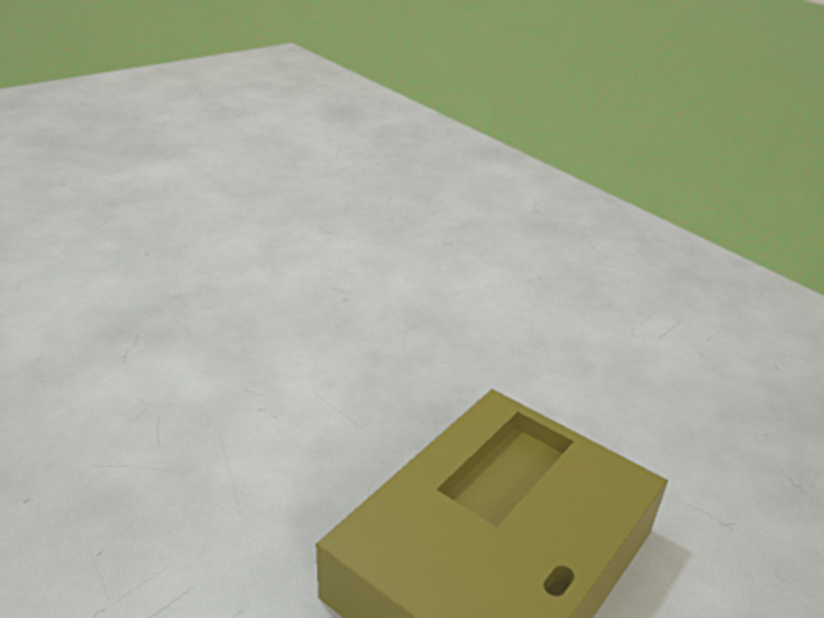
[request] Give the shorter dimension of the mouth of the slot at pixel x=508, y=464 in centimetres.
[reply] 2.9
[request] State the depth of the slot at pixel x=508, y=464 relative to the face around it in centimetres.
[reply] 1.0
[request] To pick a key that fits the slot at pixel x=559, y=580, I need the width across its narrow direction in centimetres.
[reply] 0.8
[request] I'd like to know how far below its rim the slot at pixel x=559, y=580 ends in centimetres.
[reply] 1.0
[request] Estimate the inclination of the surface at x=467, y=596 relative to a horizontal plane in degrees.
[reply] 0
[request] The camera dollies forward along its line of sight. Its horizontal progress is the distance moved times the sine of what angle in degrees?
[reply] 56
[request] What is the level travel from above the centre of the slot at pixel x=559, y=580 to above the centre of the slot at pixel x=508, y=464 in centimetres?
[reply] 5.8
